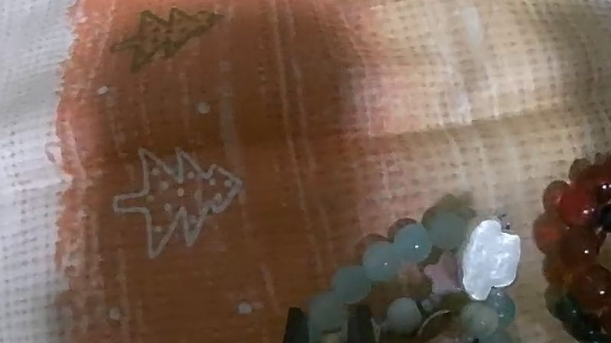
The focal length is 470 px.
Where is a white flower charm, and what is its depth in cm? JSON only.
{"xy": [492, 251], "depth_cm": 11.9}
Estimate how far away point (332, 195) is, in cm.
14.4
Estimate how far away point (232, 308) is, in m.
0.13
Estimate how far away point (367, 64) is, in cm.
15.3
